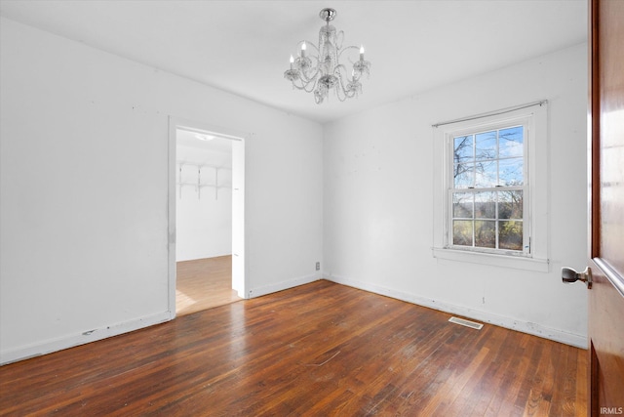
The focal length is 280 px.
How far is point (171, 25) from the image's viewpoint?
232 centimetres

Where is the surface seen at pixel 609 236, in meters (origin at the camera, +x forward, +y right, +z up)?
(0.67, 0.72, -0.07)

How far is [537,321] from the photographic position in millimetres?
2715

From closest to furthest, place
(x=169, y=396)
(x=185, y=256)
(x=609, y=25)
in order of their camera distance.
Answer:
(x=609, y=25), (x=169, y=396), (x=185, y=256)

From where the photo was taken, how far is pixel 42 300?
2377 mm

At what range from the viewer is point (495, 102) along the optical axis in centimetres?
301

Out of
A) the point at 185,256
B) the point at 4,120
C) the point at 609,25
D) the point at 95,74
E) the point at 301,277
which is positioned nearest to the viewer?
the point at 609,25

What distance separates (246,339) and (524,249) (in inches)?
115

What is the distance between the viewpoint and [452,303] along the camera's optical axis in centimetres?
330

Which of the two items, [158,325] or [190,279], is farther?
[190,279]

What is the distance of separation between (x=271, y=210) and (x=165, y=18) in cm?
255

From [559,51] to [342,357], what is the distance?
3.43 metres

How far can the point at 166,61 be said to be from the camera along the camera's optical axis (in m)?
2.87

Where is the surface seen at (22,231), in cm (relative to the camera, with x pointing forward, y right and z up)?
(230, -239, -19)

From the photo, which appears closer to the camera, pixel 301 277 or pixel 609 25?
pixel 609 25

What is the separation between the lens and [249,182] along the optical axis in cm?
391

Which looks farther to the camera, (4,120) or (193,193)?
(193,193)

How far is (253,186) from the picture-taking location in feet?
13.0

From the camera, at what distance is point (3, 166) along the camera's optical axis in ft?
7.30

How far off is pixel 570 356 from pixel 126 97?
4710mm

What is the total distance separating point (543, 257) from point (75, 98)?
4652 millimetres

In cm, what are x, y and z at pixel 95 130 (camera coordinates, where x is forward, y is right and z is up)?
(265, -206, 74)

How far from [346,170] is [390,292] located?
197cm
